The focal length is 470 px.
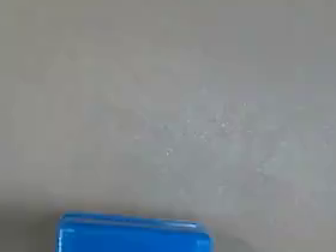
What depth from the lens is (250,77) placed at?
189 millimetres

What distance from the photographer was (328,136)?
0.613ft

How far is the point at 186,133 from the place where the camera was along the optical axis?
7.26 inches

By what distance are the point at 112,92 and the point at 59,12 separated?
0.125ft

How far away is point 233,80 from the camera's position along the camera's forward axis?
18.8cm

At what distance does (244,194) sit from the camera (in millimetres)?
182

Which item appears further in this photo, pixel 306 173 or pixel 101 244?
pixel 306 173

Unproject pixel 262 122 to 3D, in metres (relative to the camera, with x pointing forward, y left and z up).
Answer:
(0.186, -0.037, 0.001)

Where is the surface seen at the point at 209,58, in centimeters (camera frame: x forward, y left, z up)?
(18.9, -1.6, 2.6)

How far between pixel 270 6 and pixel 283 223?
8.7 centimetres

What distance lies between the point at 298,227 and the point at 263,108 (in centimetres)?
4.9

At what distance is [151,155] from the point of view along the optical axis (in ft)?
0.60

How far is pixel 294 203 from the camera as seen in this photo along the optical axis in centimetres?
18.2

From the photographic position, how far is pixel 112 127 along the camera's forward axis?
18.3 centimetres

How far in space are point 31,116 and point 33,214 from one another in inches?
1.49

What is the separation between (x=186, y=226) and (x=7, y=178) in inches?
2.83

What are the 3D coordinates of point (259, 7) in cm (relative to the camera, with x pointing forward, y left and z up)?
(19.3, -3.7, 4.7)

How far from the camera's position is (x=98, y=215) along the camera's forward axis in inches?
6.81

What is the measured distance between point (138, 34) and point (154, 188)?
0.200 feet

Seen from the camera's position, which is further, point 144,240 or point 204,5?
point 204,5

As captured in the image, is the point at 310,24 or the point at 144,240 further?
the point at 310,24
